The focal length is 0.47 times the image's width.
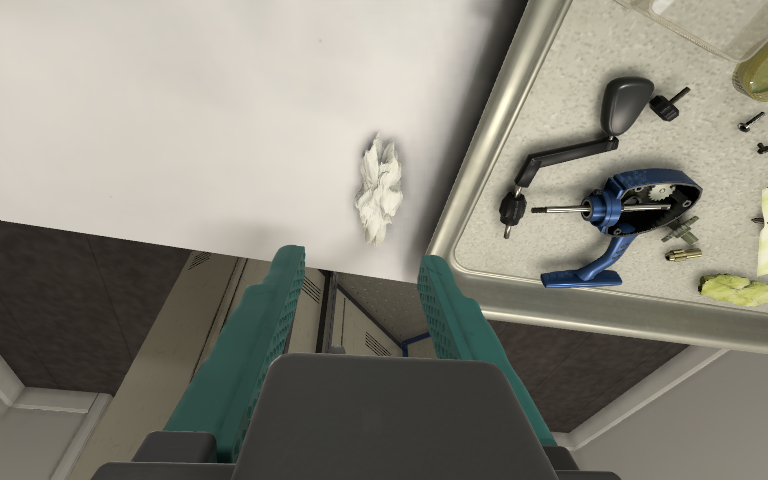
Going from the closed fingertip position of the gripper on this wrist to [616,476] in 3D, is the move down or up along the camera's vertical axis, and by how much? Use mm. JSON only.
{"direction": "down", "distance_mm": 26}

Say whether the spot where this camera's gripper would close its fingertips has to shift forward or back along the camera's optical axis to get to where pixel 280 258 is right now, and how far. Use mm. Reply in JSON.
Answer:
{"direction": "back", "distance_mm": 21}

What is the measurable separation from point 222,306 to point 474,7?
702 millimetres

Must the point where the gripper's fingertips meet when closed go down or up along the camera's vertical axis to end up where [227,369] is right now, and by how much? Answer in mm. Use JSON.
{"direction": "down", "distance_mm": 18}

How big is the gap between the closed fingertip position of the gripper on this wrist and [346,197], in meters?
0.090

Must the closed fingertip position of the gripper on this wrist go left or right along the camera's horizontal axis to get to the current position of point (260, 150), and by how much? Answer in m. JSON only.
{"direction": "left", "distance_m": 0.064}

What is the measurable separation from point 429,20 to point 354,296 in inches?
42.72

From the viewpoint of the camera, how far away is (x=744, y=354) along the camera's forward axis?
1.541m

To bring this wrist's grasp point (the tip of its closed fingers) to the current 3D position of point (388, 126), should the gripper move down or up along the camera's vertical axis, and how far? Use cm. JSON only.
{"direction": "up", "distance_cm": 7.7}

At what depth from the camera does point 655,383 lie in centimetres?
188.3

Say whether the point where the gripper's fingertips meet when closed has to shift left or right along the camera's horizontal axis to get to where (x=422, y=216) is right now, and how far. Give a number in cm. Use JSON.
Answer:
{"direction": "right", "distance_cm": 3.6}

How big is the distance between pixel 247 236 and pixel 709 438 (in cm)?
219.6

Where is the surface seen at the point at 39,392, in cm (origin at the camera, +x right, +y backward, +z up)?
(-172.0, -186.6, -76.1)

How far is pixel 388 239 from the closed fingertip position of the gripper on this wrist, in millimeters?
106

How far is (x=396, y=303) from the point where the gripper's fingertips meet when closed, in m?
1.099

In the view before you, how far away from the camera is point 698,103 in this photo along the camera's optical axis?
20.7cm

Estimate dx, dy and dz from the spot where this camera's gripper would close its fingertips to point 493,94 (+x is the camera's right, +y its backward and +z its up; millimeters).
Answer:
(61, -9, 81)

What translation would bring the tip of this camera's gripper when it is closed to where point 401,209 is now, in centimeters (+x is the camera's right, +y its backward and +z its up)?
(2.2, -8.7, 3.3)

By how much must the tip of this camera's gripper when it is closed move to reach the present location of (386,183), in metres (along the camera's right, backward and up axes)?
(0.011, -0.059, 0.046)

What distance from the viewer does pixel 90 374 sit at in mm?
1807
